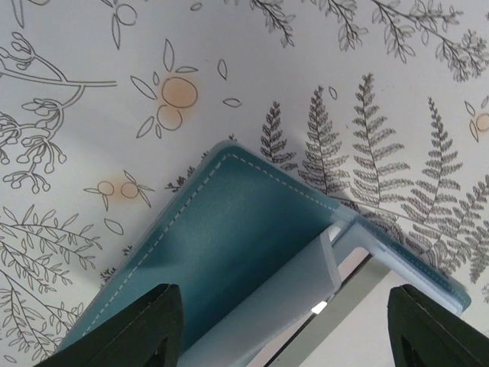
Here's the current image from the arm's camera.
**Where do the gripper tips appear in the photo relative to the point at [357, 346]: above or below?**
In the photo, the gripper tips are above the point at [357, 346].

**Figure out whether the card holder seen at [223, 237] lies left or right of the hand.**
The card holder seen at [223, 237]? left.

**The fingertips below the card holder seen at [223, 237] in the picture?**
Yes.

